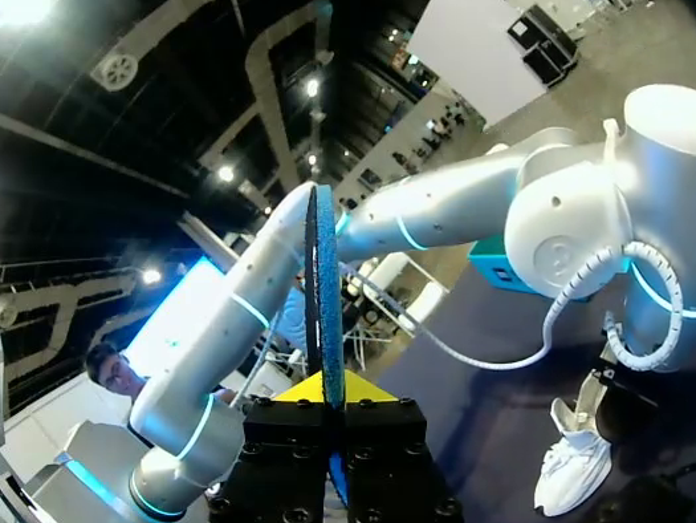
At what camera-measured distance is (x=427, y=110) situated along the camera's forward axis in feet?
20.77

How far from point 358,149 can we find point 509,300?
7.35 meters

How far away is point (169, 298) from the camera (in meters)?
1.61

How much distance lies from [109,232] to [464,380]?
620.3cm

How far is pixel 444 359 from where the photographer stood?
2.455ft

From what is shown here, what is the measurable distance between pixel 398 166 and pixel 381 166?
45.2 cm

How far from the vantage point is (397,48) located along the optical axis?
17.544 ft

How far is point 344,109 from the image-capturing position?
6.94 m

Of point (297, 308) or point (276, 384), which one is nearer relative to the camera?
point (297, 308)

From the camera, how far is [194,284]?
1.71 m

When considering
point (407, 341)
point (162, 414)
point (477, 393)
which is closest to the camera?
point (162, 414)

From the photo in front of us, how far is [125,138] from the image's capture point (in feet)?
10.58

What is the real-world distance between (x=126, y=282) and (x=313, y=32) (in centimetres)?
713.7

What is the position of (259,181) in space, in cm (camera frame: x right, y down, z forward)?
(-232.8, -213.5, 691.6)

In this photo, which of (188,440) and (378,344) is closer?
(188,440)

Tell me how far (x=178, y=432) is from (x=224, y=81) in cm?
565.9

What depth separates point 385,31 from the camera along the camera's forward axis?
5052 mm

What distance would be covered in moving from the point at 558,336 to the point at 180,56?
5.23 m

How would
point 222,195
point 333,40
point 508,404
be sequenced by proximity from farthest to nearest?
point 222,195
point 333,40
point 508,404

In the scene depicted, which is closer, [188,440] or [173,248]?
[188,440]

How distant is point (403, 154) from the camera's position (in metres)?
6.86

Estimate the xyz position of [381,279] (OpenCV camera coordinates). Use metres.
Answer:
(0.254, 0.136, 2.128)

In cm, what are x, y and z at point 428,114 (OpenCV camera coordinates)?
(213.0, -381.7, 635.9)
